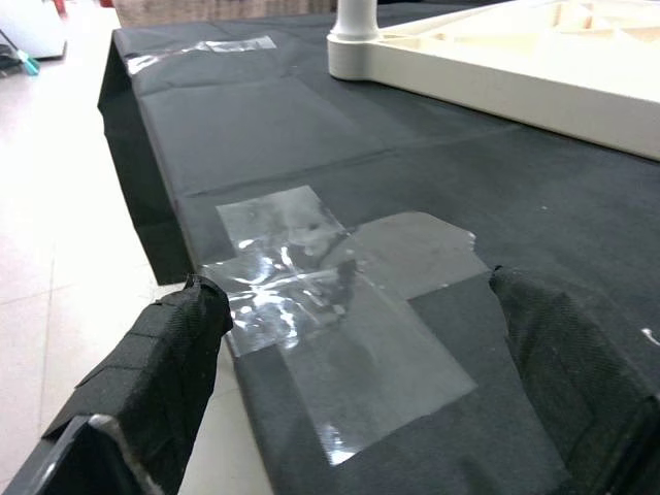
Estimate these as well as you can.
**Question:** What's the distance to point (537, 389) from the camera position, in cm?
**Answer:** Roughly 8.5 cm

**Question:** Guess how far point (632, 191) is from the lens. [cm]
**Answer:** Roughly 24.7 cm

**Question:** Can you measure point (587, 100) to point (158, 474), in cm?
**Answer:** Roughly 33.5 cm

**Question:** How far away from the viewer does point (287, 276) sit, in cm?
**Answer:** Roughly 19.0 cm

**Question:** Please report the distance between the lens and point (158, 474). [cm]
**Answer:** Roughly 6.9 cm

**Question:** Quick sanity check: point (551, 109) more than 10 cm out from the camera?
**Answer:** Yes

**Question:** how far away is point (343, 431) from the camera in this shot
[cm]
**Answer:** Roughly 13.2 cm

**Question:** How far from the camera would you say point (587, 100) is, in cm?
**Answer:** Roughly 29.1 cm

